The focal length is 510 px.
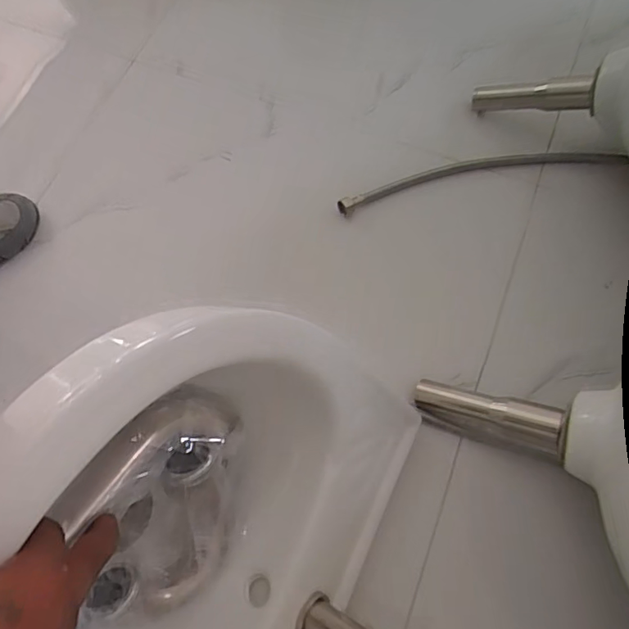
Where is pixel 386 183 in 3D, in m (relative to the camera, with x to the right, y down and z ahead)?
(0.094, -0.171, 0.657)

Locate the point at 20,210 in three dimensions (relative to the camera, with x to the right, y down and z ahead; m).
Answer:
(-0.361, -0.127, 0.620)

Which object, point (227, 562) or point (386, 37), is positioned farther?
point (386, 37)

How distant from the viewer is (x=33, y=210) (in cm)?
63.0

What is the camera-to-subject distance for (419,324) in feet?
2.026

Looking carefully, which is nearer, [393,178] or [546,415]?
[546,415]

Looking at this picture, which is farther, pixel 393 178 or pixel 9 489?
pixel 393 178

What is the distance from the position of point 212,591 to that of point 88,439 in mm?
235

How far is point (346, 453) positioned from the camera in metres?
0.441

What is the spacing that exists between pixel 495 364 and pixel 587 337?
0.116m

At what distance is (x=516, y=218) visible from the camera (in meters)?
0.653

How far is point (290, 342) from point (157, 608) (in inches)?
9.22

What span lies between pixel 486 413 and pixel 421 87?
51.8 centimetres

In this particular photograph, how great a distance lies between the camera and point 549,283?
0.630m

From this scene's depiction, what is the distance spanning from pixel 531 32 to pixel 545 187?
1.083ft

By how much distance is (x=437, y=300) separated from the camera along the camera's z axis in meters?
0.629

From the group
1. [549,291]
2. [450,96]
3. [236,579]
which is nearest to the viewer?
[236,579]

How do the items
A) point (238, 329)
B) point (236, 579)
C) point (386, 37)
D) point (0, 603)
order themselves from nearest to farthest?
point (0, 603) < point (238, 329) < point (236, 579) < point (386, 37)

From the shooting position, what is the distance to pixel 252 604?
1.371ft

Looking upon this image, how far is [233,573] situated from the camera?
1.395 ft

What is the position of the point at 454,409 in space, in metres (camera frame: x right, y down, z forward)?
(0.147, 0.099, 0.530)

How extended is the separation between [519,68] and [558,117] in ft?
0.827

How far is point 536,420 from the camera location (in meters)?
0.480
